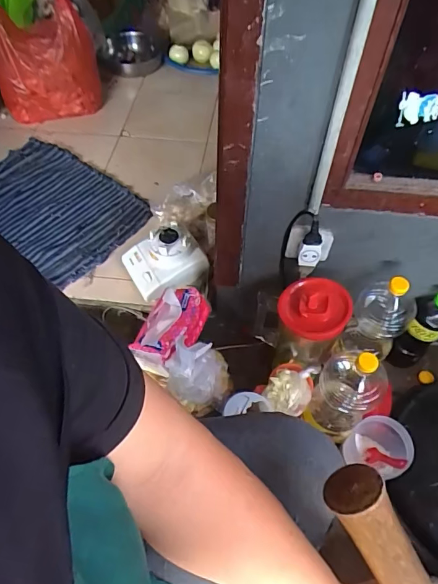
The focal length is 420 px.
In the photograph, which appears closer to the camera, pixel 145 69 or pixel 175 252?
pixel 175 252

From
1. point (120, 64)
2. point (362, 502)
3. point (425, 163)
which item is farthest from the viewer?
point (120, 64)

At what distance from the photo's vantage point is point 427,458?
0.81 m

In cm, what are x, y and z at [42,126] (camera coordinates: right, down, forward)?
(-55.2, -51.9, 132.7)

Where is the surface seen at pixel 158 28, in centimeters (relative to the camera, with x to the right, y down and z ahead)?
(-21.4, -93.5, 150.8)

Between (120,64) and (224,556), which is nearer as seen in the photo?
(224,556)

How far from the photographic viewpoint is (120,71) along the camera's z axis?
1.40 meters

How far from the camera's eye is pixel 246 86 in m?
0.54

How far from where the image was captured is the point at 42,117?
131.8cm

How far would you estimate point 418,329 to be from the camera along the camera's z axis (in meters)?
0.83

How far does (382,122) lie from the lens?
0.60 m

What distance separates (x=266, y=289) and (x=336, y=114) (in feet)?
1.30

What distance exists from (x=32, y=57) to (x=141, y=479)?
4.216 ft

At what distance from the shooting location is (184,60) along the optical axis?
1.43 m

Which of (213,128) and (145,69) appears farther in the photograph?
(145,69)

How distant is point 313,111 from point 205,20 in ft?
3.67

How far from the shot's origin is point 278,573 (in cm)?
33.5

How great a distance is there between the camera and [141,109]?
4.424 ft

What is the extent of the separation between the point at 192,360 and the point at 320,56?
540 millimetres

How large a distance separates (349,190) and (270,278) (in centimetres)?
25.1

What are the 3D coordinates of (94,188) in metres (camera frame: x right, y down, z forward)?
(-0.354, -0.296, 1.206)

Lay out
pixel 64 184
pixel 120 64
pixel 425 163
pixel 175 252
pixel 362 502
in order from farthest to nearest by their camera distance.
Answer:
pixel 120 64, pixel 64 184, pixel 175 252, pixel 425 163, pixel 362 502

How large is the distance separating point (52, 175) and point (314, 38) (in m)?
0.96
